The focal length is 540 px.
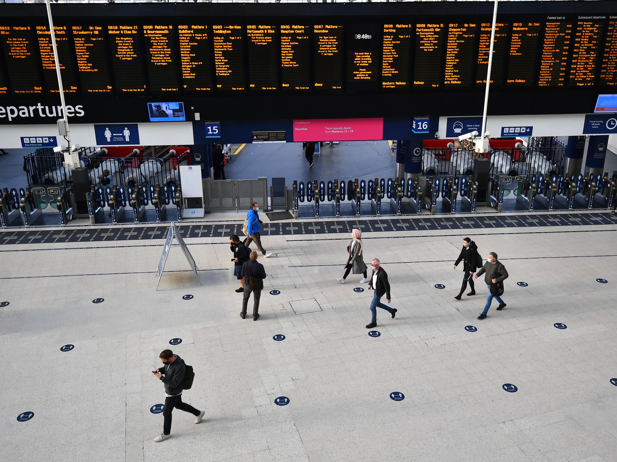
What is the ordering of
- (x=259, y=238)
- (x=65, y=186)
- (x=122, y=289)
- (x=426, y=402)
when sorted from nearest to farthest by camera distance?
1. (x=426, y=402)
2. (x=122, y=289)
3. (x=259, y=238)
4. (x=65, y=186)

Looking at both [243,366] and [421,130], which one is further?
[421,130]

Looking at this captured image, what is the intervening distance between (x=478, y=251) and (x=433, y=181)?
152 inches

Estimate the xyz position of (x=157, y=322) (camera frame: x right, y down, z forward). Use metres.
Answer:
(-3.00, 1.81, 10.84)

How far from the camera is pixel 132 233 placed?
15829mm

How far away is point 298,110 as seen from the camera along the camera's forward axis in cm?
1581

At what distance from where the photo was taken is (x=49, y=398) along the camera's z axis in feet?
28.1

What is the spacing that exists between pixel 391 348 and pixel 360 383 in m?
1.26

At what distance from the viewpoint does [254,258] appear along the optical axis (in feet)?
33.6

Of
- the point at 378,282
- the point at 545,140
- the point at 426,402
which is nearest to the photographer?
the point at 426,402

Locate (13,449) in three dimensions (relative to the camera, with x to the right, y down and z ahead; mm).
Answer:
(-4054, 3007, 7528)

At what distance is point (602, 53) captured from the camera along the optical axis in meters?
15.5

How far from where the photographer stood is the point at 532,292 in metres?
11.9

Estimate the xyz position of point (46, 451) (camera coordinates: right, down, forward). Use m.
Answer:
(-3.58, 3.01, 7.49)

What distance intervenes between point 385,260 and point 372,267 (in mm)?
1256

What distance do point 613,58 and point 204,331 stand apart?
13.8 metres

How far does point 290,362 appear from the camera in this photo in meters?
9.46

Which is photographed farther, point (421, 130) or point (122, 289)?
point (421, 130)

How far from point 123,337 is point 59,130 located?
16.6 ft

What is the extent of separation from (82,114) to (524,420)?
44.4ft

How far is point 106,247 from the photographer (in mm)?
14762

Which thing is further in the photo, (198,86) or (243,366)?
(198,86)

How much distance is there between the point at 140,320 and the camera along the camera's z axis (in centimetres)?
1091
